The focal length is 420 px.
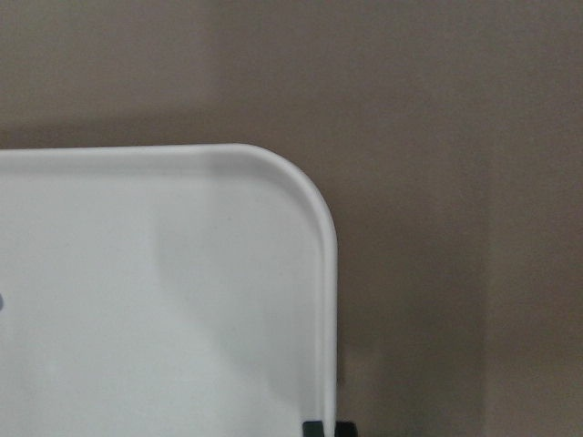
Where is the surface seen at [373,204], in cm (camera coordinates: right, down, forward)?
(3.2, -0.5, 16.4)

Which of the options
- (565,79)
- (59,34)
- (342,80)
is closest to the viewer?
(565,79)

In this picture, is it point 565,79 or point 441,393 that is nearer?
point 565,79

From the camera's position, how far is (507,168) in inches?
5.77

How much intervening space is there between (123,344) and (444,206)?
0.139m

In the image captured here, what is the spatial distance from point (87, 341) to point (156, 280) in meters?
0.043

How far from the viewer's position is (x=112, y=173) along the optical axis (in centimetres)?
17.3

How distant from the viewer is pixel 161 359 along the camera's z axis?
0.561 ft

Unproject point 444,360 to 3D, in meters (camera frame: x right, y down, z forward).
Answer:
(0.060, 0.056, 0.166)

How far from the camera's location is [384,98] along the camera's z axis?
0.510 feet

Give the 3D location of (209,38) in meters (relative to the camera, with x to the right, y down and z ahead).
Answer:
(-0.034, -0.074, 0.174)

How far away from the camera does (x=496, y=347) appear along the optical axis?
0.158 meters

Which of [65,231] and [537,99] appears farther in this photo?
[65,231]

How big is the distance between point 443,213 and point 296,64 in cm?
8.0

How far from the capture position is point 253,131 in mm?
175

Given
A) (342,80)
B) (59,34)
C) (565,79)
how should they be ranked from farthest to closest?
1. (59,34)
2. (342,80)
3. (565,79)

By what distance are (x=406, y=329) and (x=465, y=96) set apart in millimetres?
91

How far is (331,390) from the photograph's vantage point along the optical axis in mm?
161

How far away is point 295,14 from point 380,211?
0.270 ft

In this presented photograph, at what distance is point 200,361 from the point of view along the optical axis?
0.550 ft

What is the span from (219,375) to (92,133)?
0.128 m

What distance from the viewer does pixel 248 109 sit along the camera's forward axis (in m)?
0.174
